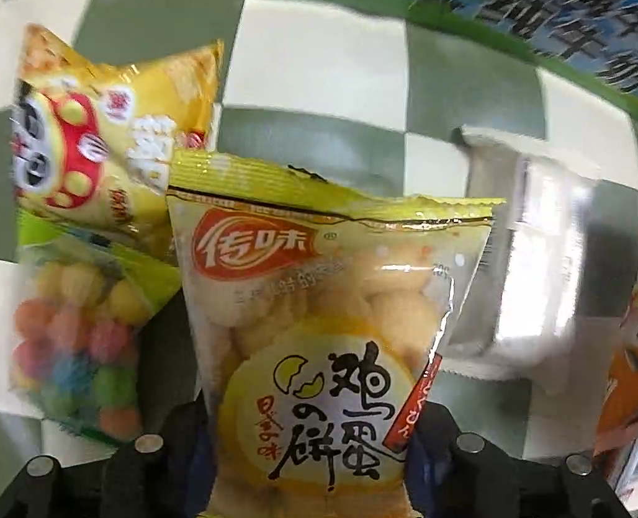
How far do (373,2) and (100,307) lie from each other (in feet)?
0.530

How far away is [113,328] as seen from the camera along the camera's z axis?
0.372 feet

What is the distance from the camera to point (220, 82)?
5.20 inches

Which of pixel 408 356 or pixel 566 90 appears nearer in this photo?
pixel 408 356

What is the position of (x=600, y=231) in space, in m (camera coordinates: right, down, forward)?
(0.135, -0.014, 0.147)

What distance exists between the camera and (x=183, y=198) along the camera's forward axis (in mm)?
81

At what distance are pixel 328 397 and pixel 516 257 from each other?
10.6cm

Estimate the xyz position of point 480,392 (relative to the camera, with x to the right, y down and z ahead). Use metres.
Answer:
(0.066, 0.053, 0.138)

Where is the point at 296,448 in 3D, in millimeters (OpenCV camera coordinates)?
(-5, 43, 79)

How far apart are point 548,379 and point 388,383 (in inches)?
4.35

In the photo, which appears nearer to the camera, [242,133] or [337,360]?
[337,360]

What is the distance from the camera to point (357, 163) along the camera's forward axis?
0.450 feet

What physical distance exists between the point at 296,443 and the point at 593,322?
0.150 m

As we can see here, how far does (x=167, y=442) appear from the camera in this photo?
7.2 centimetres

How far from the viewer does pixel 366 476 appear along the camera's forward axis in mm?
79

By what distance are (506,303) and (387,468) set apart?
0.298 ft

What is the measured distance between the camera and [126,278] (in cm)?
11.5

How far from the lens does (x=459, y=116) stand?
0.474 feet

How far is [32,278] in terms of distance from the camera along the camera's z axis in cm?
11.0

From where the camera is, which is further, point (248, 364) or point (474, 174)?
point (474, 174)
